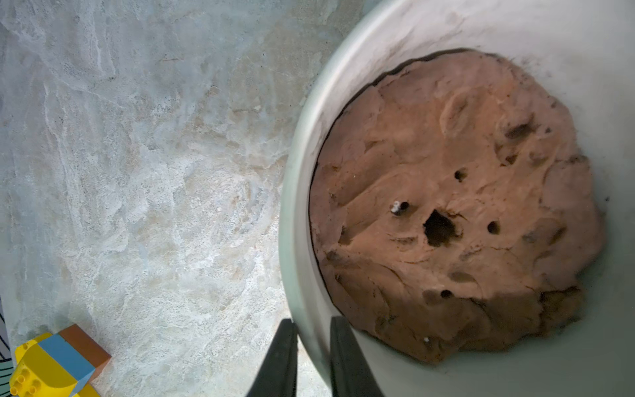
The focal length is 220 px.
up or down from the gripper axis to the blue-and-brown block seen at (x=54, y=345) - Down
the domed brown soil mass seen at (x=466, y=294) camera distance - 0.144m
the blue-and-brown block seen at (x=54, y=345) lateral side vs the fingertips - Left
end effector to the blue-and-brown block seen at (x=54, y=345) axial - 0.098m
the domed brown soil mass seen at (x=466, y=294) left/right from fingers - Right 0.099m
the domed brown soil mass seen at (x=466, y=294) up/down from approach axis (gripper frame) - Down 0.028m
